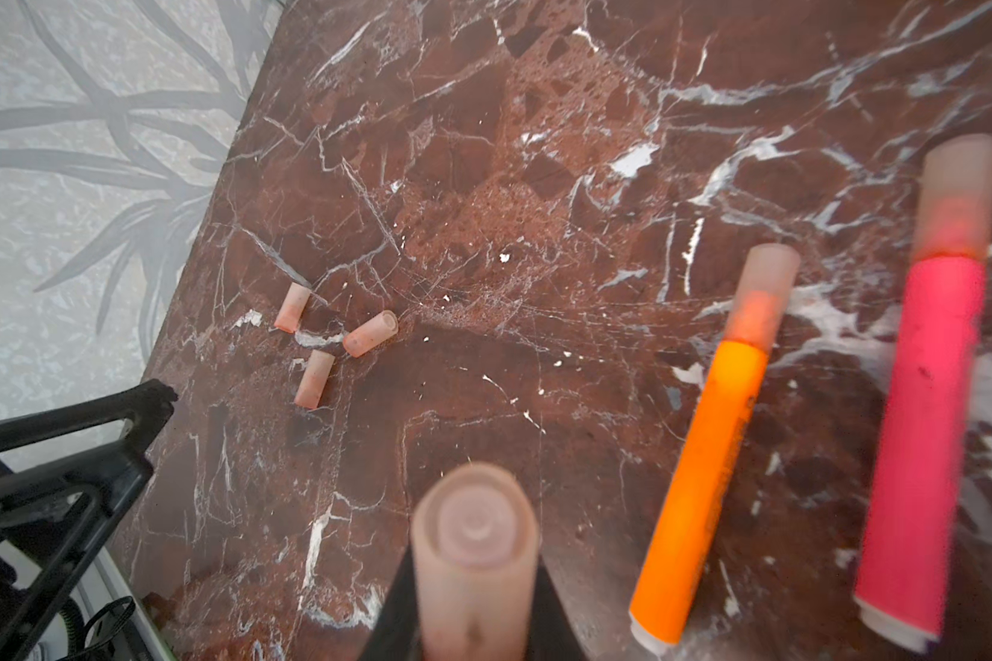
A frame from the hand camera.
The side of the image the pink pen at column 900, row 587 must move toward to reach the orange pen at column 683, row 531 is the left.
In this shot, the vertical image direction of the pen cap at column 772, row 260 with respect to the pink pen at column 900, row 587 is up.
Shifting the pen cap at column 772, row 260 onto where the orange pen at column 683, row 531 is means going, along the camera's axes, 36 millimeters left, 84 millimeters down and 9 millimeters back.
